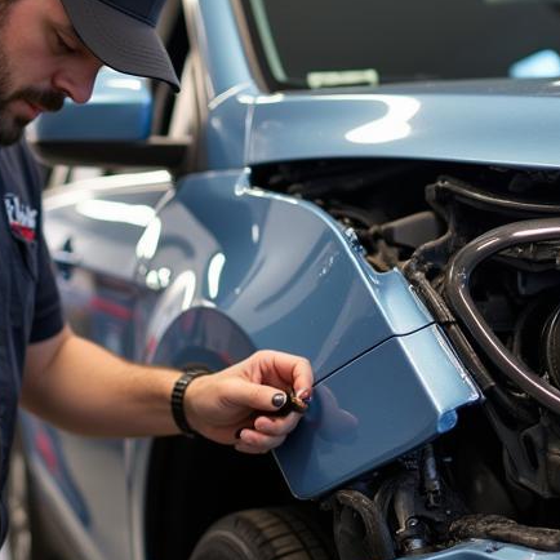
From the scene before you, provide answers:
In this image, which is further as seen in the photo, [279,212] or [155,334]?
[155,334]

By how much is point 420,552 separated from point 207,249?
678 mm

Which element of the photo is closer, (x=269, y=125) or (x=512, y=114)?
(x=512, y=114)

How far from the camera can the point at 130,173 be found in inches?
101

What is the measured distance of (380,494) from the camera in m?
1.23

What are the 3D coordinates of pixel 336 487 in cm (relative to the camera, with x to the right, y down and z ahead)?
(6, 21, 126)

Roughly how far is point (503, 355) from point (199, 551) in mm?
588

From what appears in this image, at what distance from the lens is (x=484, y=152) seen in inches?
50.6

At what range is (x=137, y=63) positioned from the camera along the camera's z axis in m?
1.43

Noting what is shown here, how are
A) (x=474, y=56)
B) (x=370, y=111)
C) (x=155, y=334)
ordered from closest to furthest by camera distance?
(x=370, y=111)
(x=155, y=334)
(x=474, y=56)

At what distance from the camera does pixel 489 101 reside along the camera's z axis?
1363 mm

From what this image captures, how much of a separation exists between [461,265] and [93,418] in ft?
2.34

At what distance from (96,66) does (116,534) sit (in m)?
1.00

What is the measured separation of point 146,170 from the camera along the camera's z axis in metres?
2.40

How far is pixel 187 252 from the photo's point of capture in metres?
1.83

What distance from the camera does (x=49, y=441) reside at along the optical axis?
286 cm

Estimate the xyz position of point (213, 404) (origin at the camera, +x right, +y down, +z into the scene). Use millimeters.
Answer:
(-77, 144, 1458)

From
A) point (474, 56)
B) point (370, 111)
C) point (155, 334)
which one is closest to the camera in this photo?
point (370, 111)

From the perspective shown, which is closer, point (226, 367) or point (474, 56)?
point (226, 367)

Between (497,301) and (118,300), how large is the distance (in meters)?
1.08

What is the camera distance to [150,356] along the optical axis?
1.89m

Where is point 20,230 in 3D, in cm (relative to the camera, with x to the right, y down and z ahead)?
(-33, -6, 160)

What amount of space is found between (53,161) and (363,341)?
92cm
